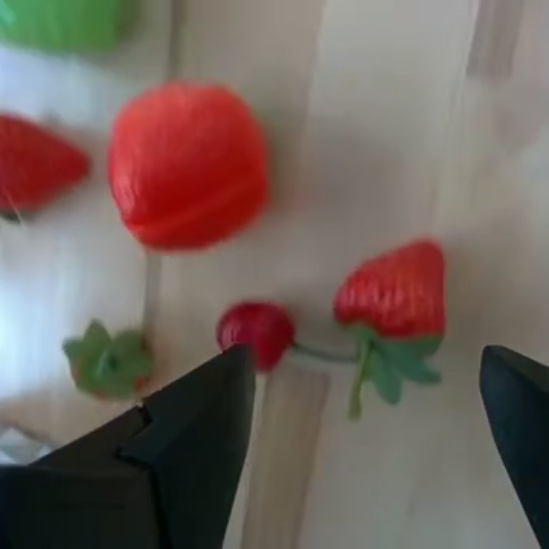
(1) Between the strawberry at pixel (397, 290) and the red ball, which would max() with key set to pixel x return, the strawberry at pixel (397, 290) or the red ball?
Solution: The strawberry
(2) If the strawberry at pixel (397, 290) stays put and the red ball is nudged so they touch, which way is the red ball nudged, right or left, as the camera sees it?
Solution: Right
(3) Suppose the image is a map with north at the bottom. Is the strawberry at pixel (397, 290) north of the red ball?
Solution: Yes
